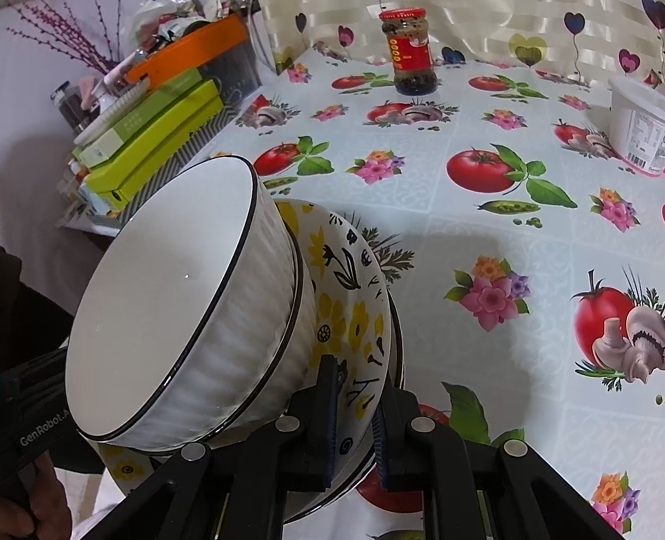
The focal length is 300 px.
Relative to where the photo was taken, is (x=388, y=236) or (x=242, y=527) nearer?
(x=242, y=527)

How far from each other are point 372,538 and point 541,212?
27.0cm

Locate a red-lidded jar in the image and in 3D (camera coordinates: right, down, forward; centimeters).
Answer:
(410, 53), at (10.2, -30.2, 33.2)

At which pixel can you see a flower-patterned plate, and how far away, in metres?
(349, 296), 0.122 metres

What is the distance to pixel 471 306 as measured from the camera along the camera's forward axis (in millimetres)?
185

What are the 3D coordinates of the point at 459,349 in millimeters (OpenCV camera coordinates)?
(79, 49, 172)

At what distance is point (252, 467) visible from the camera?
59 millimetres

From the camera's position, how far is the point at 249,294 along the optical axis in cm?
8.1

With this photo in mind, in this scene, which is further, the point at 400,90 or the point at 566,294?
the point at 400,90

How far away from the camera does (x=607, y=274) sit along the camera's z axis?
16.0 centimetres

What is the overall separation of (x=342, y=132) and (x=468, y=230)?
0.736ft

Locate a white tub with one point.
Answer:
(645,129)

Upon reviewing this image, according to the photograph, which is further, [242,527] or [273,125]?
[273,125]

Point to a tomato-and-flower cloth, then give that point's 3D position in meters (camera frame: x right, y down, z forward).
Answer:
(522, 247), at (0.143, -0.019, 0.197)

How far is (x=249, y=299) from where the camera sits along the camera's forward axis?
8.1 cm

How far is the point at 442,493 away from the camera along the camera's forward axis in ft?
0.158

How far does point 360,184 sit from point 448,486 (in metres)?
0.272

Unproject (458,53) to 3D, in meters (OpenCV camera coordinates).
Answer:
(0.229, -0.415, 0.429)

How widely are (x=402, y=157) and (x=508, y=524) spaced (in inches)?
12.32

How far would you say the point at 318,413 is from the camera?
0.081 m

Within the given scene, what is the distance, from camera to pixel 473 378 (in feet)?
0.523

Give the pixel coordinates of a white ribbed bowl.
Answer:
[185, 307]
